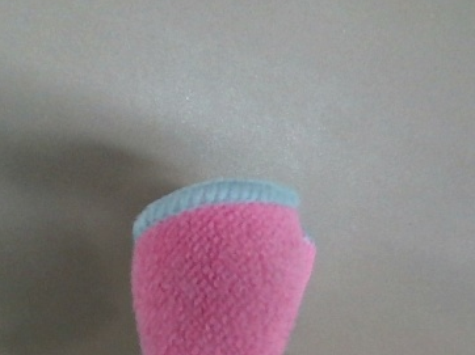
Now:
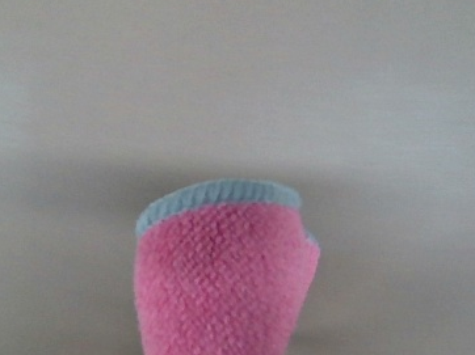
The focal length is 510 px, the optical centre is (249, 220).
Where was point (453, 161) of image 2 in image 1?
[183, 116]
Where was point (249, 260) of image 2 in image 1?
moved
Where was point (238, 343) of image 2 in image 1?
moved
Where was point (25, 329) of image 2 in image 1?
out of view
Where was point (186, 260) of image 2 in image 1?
moved
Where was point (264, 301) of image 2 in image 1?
moved
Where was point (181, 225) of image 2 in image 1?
moved
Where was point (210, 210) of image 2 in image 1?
moved
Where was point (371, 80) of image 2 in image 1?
[112, 2]
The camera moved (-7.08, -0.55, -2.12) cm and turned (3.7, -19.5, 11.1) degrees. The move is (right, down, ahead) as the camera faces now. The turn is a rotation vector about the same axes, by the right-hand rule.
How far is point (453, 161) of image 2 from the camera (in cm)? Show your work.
Same point in image 1: (183, 116)
Lens distortion: small
Corrected for the turn = (183, 116) rotated by (-3.7, 19.5, -11.1) degrees = (341, 147)
Parallax in x = 341 - 453 = -112 px
Pixels from centre = 341 - 249 = 92 px
Depth = (focal length * move right - pixels from centre * move ahead) / parallax = (510 * (-7.08) - 92 * (-2.12)) / (-112) = (-3610.8 - (-195.04)) / (-112) = -3415.76 / (-112) = 30.5 cm
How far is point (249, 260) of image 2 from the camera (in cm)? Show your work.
Same point in image 1: it moved, so can't triangulate
Estimated depth ≈ 12.7 cm
